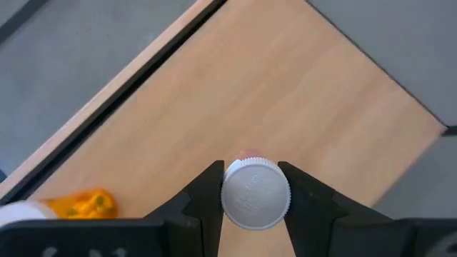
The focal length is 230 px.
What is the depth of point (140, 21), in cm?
113.9
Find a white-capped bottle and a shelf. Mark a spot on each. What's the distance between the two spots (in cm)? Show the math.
White-capped bottle: at (254, 194), depth ≈ 8.6 cm
Shelf: at (285, 107), depth ≈ 18.4 cm
Difference in the image plane ≈ 5.5 cm
Depth difference = 18.4 − 8.6 = 9.8 cm
Straight-line distance = √(difference in the image plane² + depth difference²) = √(5.5² + 9.8²) = 11.2 cm
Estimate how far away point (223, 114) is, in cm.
18.5
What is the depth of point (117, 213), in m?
0.18
